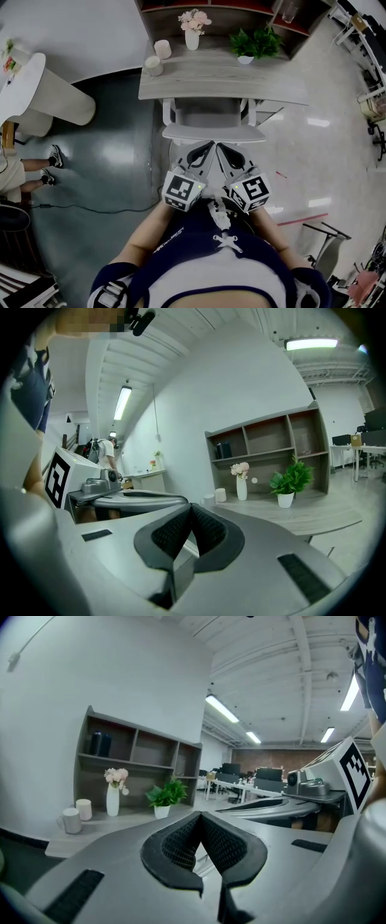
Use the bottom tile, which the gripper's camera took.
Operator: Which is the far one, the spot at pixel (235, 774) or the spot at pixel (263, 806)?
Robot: The spot at pixel (235, 774).
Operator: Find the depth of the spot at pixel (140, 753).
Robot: 0.72 m.
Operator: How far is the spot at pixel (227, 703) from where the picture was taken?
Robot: 2.34 m.
